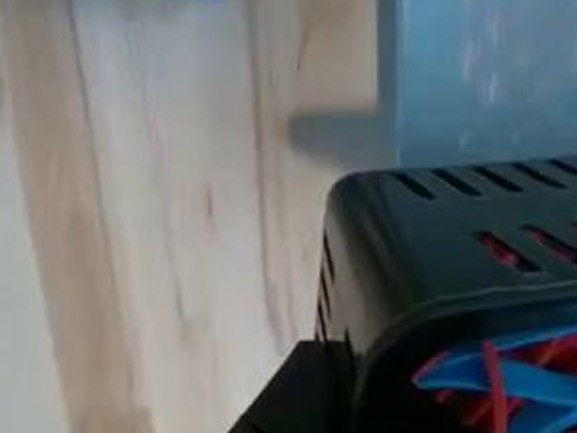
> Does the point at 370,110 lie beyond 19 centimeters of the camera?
Yes
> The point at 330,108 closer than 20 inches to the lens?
Yes
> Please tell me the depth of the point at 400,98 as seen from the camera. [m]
0.172
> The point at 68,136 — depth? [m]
0.300
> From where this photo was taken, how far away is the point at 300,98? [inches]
12.6
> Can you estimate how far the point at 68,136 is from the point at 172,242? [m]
0.070
